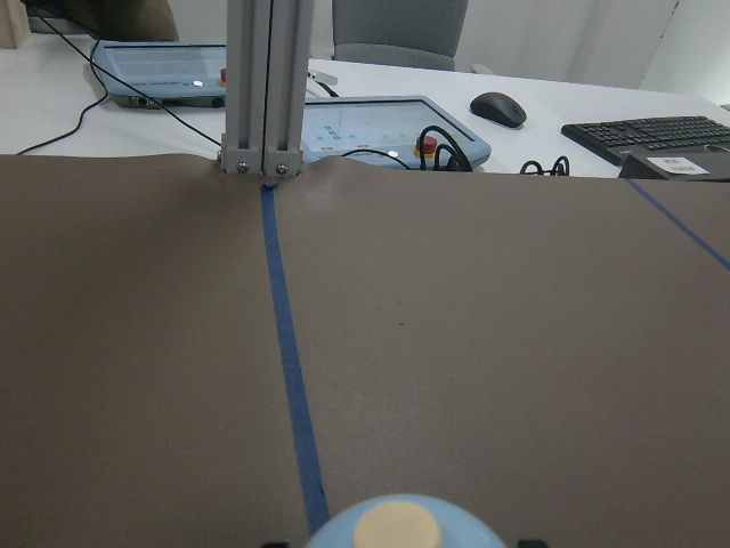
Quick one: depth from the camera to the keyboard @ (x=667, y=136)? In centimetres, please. The camera is 97.8 centimetres from the keyboard @ (x=667, y=136).
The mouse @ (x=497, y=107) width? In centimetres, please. Something like 5.5 centimetres.
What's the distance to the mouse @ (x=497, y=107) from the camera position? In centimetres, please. Around 92.9 centimetres.
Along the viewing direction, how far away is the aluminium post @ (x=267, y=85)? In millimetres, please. 424 millimetres, roughly.
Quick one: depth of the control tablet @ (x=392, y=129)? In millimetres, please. 769 millimetres or so.
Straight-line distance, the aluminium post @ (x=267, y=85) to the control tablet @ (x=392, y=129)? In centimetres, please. Just about 36.9 centimetres.
